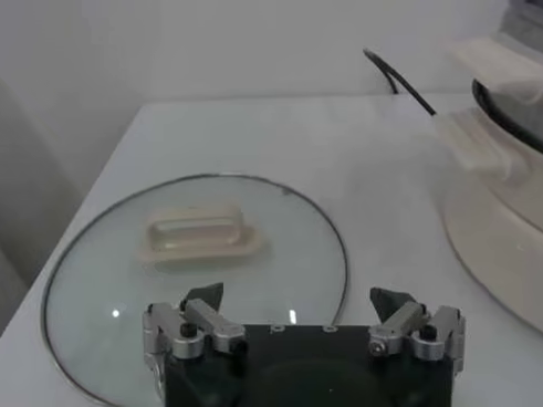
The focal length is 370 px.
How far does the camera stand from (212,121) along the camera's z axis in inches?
22.55

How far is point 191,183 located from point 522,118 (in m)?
0.338

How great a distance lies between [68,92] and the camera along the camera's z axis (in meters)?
0.617

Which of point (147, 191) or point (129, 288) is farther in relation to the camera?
point (147, 191)

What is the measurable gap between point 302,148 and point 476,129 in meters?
0.257

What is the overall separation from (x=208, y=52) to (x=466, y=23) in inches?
16.29

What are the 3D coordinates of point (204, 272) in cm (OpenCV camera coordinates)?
(-6.3, 6.4, 34.1)

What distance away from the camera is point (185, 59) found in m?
0.591

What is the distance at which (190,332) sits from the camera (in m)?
0.148

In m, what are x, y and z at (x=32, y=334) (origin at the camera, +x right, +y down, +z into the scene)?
(-0.197, 0.108, 0.300)

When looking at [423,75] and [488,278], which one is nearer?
[488,278]

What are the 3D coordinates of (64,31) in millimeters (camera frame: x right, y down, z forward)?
(-317, -263, 559)

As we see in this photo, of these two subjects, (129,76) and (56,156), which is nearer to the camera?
(129,76)

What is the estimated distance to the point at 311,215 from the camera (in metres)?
0.400

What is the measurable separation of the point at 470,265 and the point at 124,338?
0.306 metres

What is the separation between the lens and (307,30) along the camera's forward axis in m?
0.569

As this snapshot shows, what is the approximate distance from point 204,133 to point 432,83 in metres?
0.411

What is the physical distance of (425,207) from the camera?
0.409m

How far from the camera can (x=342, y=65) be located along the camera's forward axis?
60.7cm

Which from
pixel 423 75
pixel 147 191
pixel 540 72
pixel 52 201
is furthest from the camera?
pixel 52 201

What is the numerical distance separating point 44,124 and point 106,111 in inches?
4.62

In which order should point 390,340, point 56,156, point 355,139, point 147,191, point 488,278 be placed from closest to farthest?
1. point 390,340
2. point 488,278
3. point 147,191
4. point 355,139
5. point 56,156

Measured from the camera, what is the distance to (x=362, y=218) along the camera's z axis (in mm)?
398
